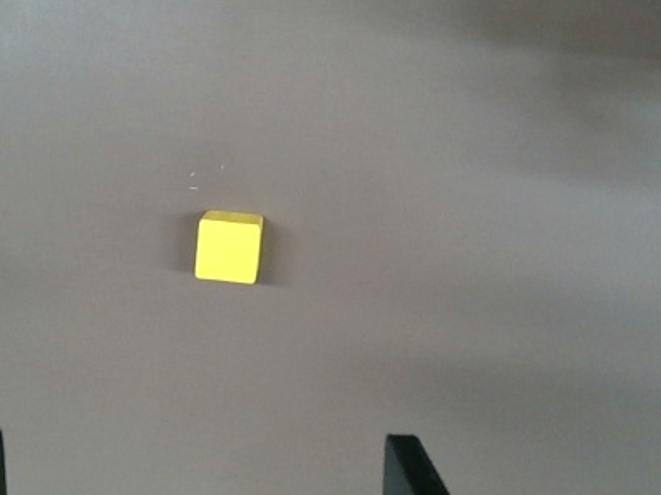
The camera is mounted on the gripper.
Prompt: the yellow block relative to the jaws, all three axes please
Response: Right 0.1 in, up 0.0 in, forward 14.0 in

